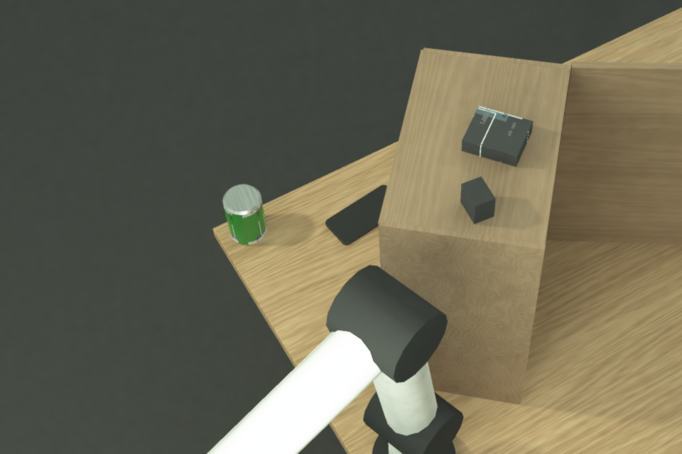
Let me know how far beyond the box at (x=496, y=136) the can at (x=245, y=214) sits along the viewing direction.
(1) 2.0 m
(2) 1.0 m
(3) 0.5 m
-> 3
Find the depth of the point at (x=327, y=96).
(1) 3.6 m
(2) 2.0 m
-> 1
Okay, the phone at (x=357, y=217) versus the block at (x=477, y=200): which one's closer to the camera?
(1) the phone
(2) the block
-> 2
